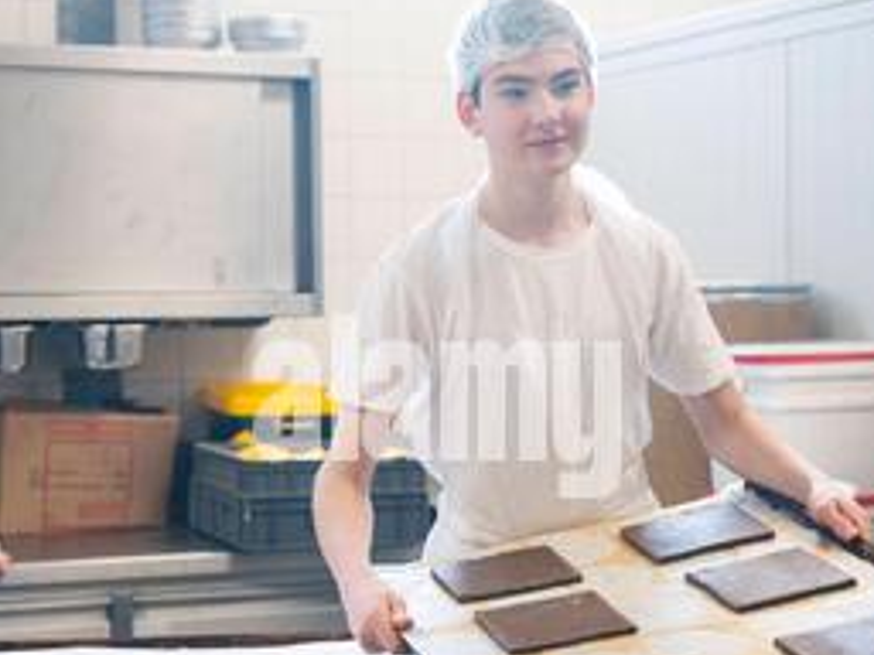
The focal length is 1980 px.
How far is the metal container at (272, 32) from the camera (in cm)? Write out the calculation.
Edges: (228, 32), (307, 32)
Actual span ≈ 16.9 cm
Apparent span = 307 - 228 = 79 px
Distance = focal length * actual span / apparent span = 1980 * 16.9 / 79 = 423.6 cm
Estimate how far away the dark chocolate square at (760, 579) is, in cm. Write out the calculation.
Edges: (686, 575), (854, 583)
Actual span ≈ 19.7 cm
Apparent span = sqrt((854 - 686)^2 + (583 - 575)^2) = 168 px
Distance = focal length * actual span / apparent span = 1980 * 19.7 / 168 = 232.2 cm
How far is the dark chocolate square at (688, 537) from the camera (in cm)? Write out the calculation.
Edges: (632, 547), (758, 519)
Actual span ≈ 16.0 cm
Apparent span = sqrt((758 - 632)^2 + (547 - 519)^2) = 129 px
Distance = focal length * actual span / apparent span = 1980 * 16.0 / 129 = 245.6 cm
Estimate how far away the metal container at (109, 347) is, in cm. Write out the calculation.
Edges: (80, 347), (144, 347)
Actual span ≈ 13.4 cm
Apparent span = 144 - 80 = 64 px
Distance = focal length * actual span / apparent span = 1980 * 13.4 / 64 = 414.6 cm
